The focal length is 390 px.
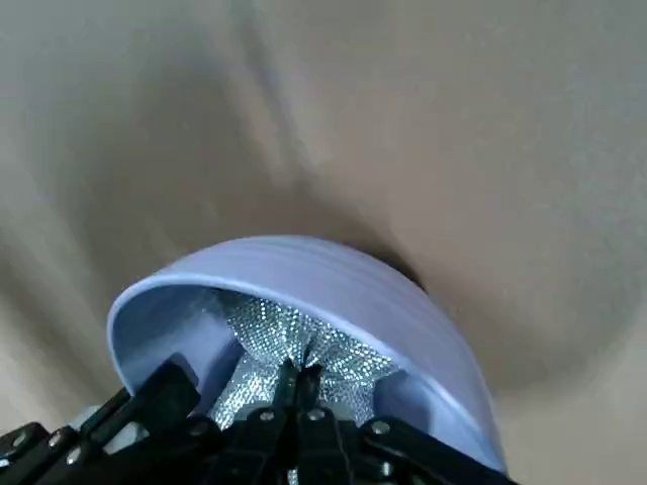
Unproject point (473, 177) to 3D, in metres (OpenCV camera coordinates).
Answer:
(0.046, -0.020, 0.119)

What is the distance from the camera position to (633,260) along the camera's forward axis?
114 mm

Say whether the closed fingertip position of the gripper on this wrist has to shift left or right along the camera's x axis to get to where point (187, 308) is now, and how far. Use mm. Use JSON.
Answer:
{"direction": "left", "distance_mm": 47}

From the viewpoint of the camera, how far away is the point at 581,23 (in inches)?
3.55

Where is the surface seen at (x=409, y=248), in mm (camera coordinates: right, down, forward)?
(31, 1, 143)

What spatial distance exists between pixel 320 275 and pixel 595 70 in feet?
0.275

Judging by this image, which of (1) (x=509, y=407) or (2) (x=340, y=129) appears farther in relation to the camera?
(1) (x=509, y=407)

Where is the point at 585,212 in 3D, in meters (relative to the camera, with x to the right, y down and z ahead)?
(0.075, -0.009, 0.112)

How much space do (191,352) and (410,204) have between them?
111mm

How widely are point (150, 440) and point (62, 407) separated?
1.432 ft

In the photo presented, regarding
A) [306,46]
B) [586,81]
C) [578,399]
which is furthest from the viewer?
[578,399]

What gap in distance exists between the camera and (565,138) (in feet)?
0.342

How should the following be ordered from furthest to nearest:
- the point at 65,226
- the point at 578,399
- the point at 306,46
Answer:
the point at 65,226 > the point at 578,399 > the point at 306,46

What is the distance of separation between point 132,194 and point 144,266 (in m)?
0.047

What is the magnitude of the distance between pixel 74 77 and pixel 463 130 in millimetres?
156

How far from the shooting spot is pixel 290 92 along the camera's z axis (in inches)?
5.01

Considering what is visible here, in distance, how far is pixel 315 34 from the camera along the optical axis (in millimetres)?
114

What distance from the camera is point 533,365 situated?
15.0cm

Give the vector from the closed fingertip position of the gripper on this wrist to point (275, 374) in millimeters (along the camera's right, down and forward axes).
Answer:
(-13, 1, 12)

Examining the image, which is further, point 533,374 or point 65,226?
point 65,226

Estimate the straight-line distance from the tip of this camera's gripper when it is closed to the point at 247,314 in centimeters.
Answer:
3.5

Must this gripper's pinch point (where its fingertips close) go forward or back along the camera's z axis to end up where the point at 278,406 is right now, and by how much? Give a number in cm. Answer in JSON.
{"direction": "back", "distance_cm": 4.0}

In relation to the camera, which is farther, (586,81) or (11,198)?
(11,198)

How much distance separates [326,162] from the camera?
0.136 metres

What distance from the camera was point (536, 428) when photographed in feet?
0.552

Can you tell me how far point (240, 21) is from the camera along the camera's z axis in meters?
0.121

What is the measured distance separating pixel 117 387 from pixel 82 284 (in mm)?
123
